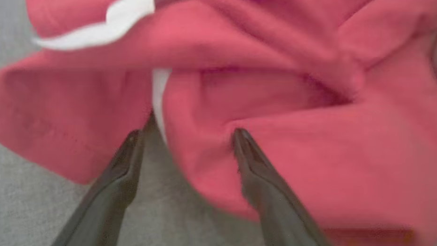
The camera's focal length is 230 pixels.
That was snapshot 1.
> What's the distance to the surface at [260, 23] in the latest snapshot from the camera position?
approximately 10.6 cm
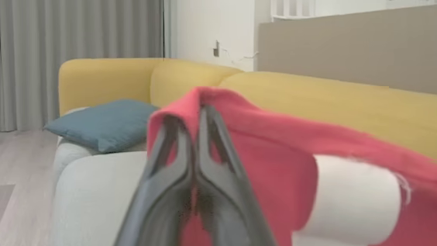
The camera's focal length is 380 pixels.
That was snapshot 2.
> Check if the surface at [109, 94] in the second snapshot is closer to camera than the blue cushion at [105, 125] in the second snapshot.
no
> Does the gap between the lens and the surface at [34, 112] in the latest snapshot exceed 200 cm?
yes
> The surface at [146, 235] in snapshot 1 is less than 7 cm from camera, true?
no
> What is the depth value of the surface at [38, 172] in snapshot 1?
approximately 10.4 cm
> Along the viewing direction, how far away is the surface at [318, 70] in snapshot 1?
approximately 11.7 cm
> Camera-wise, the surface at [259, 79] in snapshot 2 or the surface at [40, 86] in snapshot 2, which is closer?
the surface at [259, 79] in snapshot 2
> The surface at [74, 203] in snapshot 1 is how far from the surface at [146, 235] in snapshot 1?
approximately 3.8 cm
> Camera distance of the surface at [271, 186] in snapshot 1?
approximately 7.8 cm
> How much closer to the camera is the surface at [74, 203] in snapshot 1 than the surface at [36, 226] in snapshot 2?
152.0 cm
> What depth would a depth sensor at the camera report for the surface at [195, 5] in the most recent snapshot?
approximately 267.9 cm
